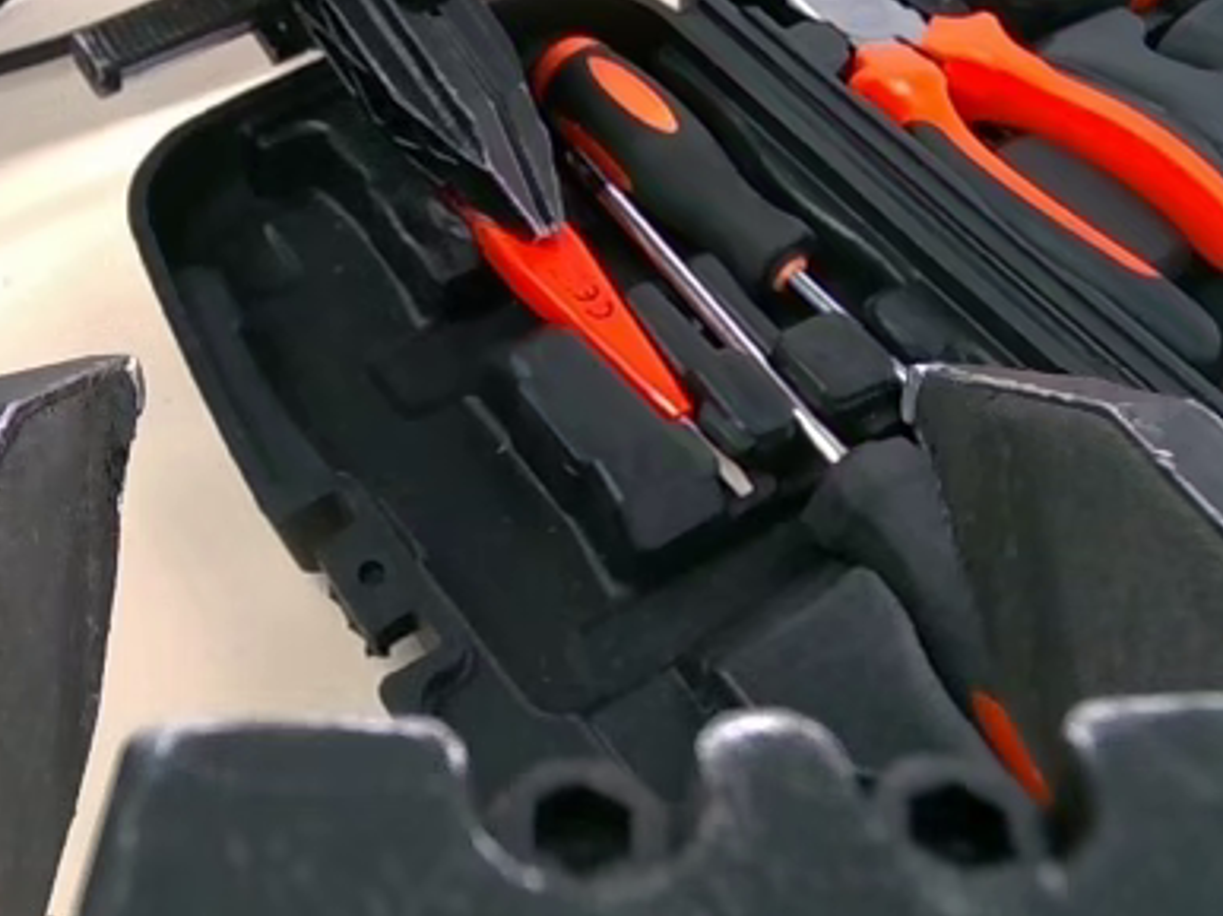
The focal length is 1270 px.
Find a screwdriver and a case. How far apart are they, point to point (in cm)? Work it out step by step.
Screwdriver: pixel (546, 270), depth ≈ 26.3 cm
Case: pixel (518, 534), depth ≈ 23.8 cm
Gap across the image ≈ 5.2 cm
Depth gap = 26.3 − 23.8 = 2.5 cm
Total distance = √(gap across the image² + depth gap²) = √(5.2² + 2.5²) = 5.8 cm
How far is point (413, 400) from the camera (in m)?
0.257
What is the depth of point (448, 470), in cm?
24.8
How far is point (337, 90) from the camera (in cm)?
29.3
